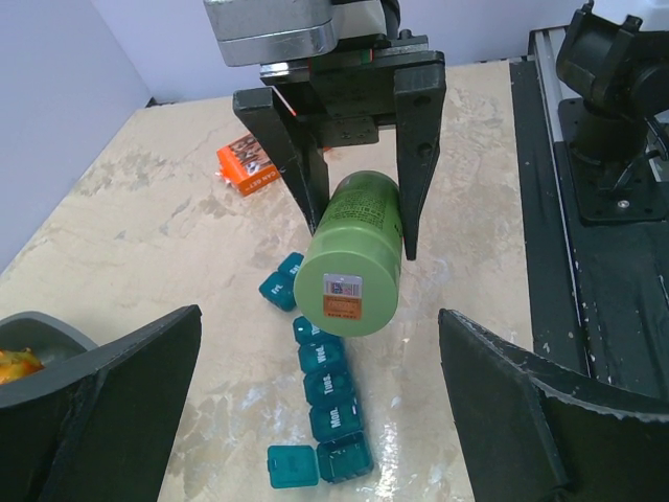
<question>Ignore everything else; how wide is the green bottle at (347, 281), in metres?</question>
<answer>Around 0.044 metres</answer>
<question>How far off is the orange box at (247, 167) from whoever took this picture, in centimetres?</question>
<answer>Around 55.2 centimetres</answer>
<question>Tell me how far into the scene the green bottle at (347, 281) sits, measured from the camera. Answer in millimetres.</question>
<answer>Around 186 millimetres</answer>
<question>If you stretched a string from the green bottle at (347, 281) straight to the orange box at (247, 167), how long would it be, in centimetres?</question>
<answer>Around 41.0 centimetres</answer>
